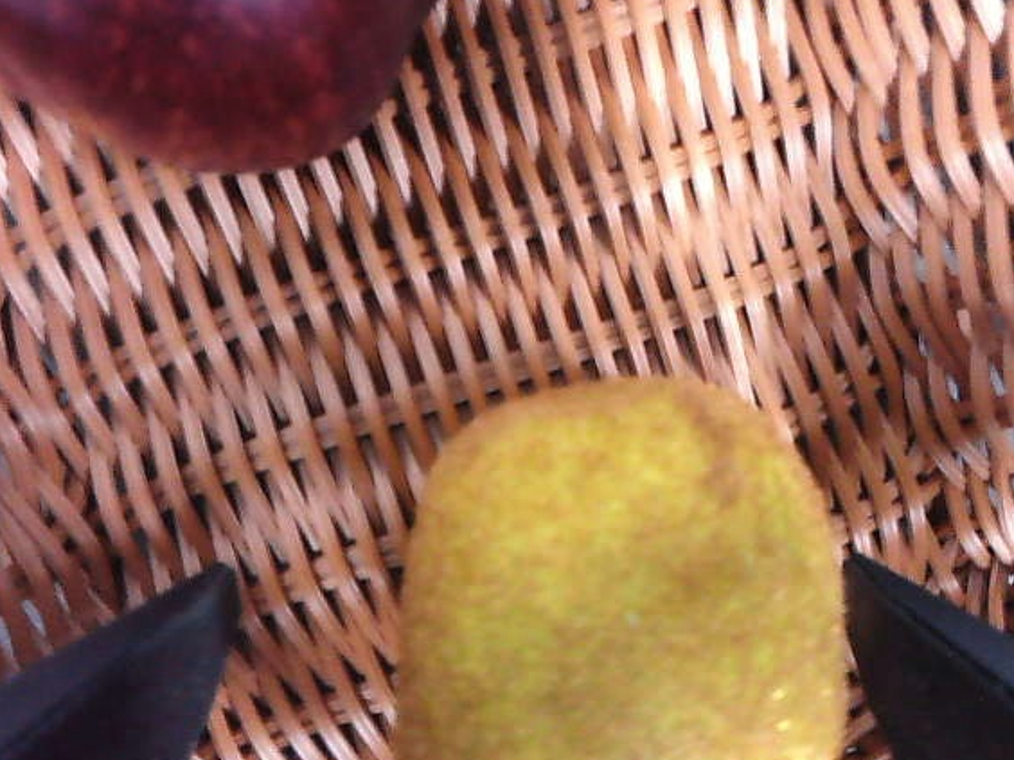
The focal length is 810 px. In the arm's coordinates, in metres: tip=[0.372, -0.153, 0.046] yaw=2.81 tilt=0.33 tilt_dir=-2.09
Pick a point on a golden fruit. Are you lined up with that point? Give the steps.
Golden fruit: pixel (619, 599)
Where the gripper would land: (548, 581)
Error right in the image ≈ 0.006 m
Error up in the image ≈ 0.008 m (measured parallel to the ground, though from here the point appears below the landing spot)
Image right, in the arm's axes = (cos(yaw), sin(yaw)) = (cos(2.81), sin(2.81)) = (-0.946, 0.326)
Image up, in the arm's axes = (-sin(yaw), cos(yaw)) = (-0.326, -0.946)
Move = error right * image right + error up * image up = 0.006 * (-0.946, 0.326) + 0.008 * (-0.326, -0.946) = (-0.008, -0.006) m
Goal = tip + move = (0.372, -0.153) + (-0.008, -0.006) = (0.364, -0.159) m
Length of the move = sqrt((-0.008)^2 + (-0.006)^2) = 0.010 m
Lined up (within 0.02 m)? 0.010 < 0.02, so yes
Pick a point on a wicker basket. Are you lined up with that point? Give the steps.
Wicker basket: pixel (585, 221)
Where the gripper would land: (548, 581)
Error right in the image ≈ 0.007 m
Error up in the image ≈ 0.056 m
Image right, in the arm's axes = (cos(yaw), sin(yaw)) = (cos(2.81), sin(2.81)) = (-0.946, 0.326)
Image up, in the arm's axes = (-sin(yaw), cos(yaw)) = (-0.326, -0.946)
Move = error right * image right + error up * image up = 0.007 * (-0.946, 0.326) + 0.056 * (-0.326, -0.946) = (-0.025, -0.051) m
Goal = tip + move = (0.372, -0.153) + (-0.025, -0.051) = (0.347, -0.204) m
Length of the move = sqrt((-0.025)^2 + (-0.051)^2) = 0.057 m
Lined up (within 0.02 m)? 0.057 >= 0.02, so no
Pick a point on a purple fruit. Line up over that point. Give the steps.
Purple fruit: pixel (204, 45)
Where the gripper would land: (548, 581)
Error right in the image ≈ -0.036 m
Error up in the image ≈ 0.066 m
Image right, in the arm's axes = (cos(yaw), sin(yaw)) = (cos(2.81), sin(2.81)) = (-0.946, 0.326)
Image up, in the arm's axes = (-sin(yaw), cos(yaw)) = (-0.326, -0.946)
Move = error right * image right + error up * image up = -0.036 * (-0.946, 0.326) + 0.066 * (-0.326, -0.946) = (0.013, -0.074) m
Goal = tip + move = (0.372, -0.153) + (0.013, -0.074) = (0.385, -0.227) m
Length of the move = sqrt(0.013^2 + (-0.074)^2) = 0.075 m
Lined up before the move (within 0.02 m)? 0.075 >= 0.02, so no
